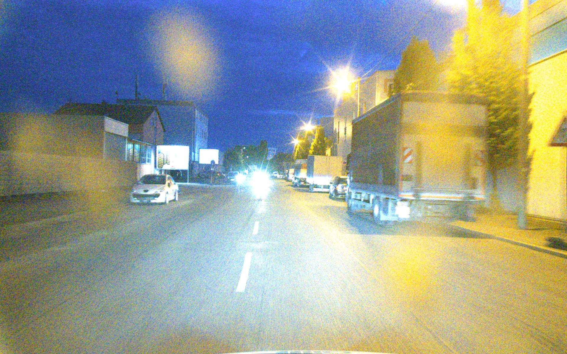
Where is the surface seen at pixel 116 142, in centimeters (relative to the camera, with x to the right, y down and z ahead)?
(-1589, -277, 4403)

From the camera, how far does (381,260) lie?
863 cm

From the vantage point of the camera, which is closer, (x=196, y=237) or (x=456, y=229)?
(x=196, y=237)

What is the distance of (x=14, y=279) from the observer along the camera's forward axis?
22.0 feet

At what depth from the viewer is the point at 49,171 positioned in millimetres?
24465

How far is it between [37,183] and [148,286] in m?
19.8

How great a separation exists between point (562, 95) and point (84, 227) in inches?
650

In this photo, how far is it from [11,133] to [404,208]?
125ft

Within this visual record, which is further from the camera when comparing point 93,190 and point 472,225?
point 93,190

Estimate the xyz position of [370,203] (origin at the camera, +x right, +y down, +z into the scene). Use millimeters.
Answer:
(3038, 1031, 17676)

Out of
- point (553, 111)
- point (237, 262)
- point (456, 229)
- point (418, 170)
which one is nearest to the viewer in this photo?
point (237, 262)

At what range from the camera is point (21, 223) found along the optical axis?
44.3 feet

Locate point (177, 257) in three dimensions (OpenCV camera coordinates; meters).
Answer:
(-2.00, 1.44, 8.59)

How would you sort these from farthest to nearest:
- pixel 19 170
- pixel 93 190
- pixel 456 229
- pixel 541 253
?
1. pixel 93 190
2. pixel 19 170
3. pixel 456 229
4. pixel 541 253

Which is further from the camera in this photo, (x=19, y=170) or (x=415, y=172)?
(x=19, y=170)

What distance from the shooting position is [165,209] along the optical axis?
66.8 feet

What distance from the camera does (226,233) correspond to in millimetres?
12210

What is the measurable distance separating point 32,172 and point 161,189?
6266 mm

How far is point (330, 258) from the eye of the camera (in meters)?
8.78

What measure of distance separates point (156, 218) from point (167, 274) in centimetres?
974

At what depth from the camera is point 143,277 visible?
267 inches

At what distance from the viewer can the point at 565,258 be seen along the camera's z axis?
31.3 feet

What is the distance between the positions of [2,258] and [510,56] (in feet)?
57.9
